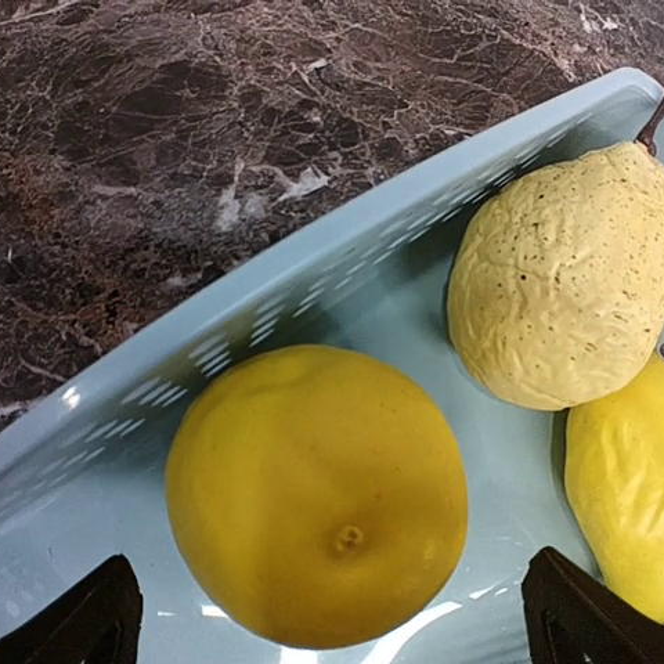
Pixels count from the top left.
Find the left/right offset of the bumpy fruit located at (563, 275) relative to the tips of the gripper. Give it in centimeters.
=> right: 5.7
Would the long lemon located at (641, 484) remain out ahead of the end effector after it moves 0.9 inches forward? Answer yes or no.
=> yes
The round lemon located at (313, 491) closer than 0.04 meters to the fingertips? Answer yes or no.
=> yes
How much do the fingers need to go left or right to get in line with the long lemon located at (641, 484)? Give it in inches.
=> right: 4.1
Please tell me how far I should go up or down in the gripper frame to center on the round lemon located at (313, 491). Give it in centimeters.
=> up: 2.3
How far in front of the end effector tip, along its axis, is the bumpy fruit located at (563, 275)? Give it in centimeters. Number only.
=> 4.1
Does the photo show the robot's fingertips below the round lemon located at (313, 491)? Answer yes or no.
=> yes
